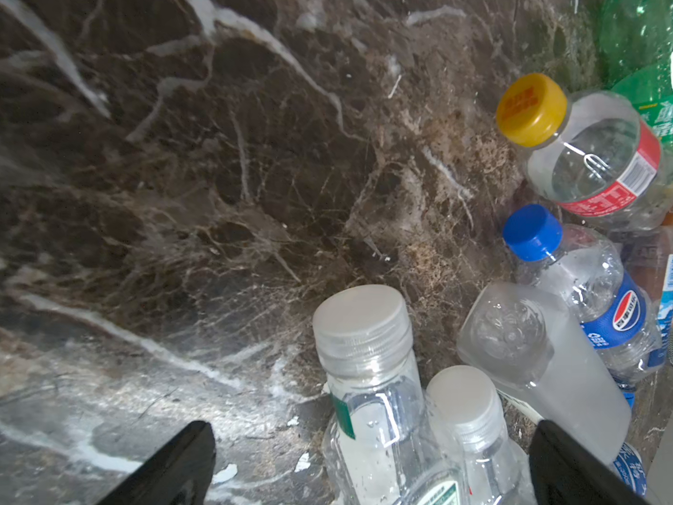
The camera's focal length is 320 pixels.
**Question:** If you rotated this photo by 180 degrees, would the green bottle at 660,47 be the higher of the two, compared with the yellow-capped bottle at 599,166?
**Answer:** no

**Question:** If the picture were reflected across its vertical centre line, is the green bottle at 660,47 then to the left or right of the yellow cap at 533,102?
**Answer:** left

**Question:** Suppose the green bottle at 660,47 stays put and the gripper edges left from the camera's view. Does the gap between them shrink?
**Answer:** no

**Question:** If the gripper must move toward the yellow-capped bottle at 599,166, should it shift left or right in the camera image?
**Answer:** right

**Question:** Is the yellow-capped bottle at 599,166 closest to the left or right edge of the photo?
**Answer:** right

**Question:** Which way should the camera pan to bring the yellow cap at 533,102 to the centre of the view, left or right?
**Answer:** right

